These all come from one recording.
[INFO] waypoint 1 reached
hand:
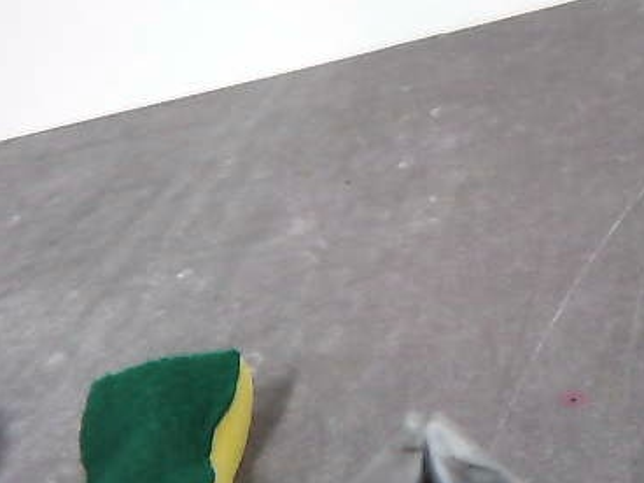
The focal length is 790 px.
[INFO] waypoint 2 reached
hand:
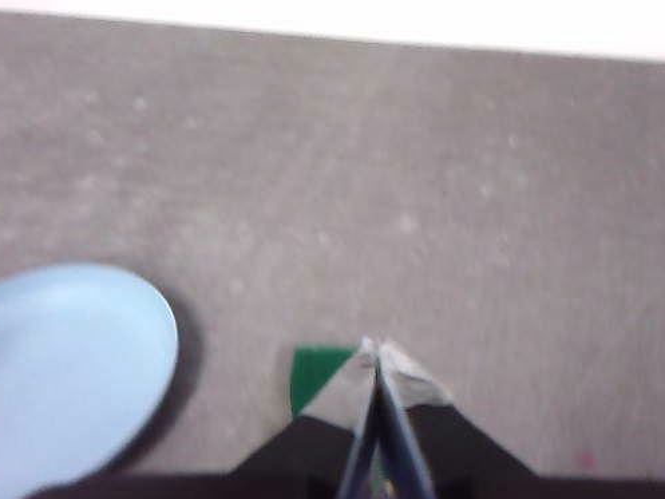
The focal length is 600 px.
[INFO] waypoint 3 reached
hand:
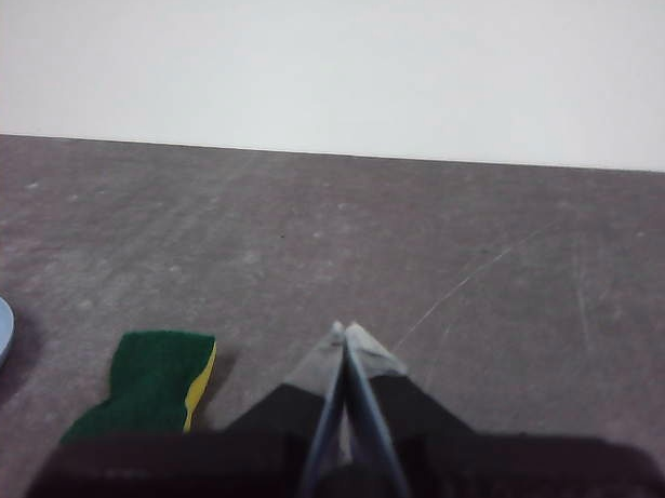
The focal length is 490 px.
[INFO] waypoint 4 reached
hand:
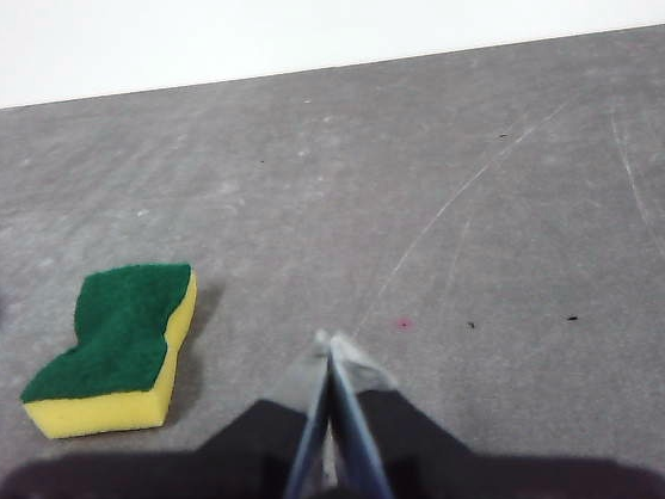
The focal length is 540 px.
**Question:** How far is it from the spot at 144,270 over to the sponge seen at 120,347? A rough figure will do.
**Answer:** roughly 63 millimetres

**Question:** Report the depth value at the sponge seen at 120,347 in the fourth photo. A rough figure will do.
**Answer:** roughly 278 millimetres

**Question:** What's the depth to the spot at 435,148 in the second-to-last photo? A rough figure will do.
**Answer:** roughly 790 millimetres

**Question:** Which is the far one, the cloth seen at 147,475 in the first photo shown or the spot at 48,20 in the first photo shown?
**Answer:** the spot at 48,20 in the first photo shown

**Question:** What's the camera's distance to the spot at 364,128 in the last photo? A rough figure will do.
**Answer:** roughly 560 millimetres

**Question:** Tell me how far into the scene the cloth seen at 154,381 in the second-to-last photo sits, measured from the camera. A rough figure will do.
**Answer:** roughly 322 millimetres

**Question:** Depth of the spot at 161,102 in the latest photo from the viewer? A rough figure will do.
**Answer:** roughly 743 millimetres

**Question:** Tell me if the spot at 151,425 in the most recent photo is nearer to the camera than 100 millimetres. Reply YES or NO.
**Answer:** NO

